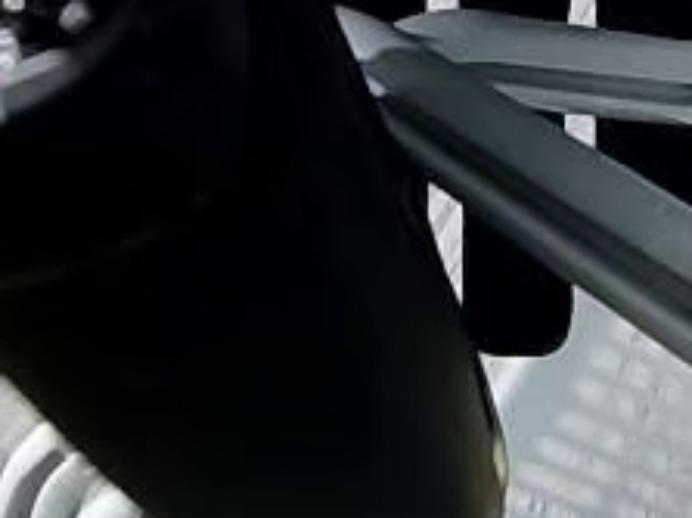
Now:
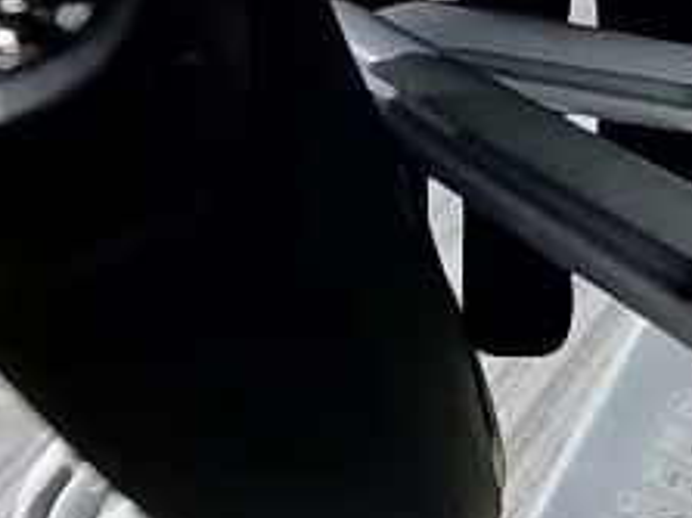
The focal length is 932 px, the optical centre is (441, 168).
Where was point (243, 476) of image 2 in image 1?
on the gripper
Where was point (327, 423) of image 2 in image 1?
on the gripper
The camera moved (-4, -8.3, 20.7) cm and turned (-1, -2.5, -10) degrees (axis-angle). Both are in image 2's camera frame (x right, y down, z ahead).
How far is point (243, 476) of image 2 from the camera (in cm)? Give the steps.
Same point in image 1: it moves with the camera, so can't triangulate
Depth by eye ≈ 6.5 cm
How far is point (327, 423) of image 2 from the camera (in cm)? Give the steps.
Same point in image 1: it moves with the camera, so can't triangulate
Depth by eye ≈ 6.4 cm
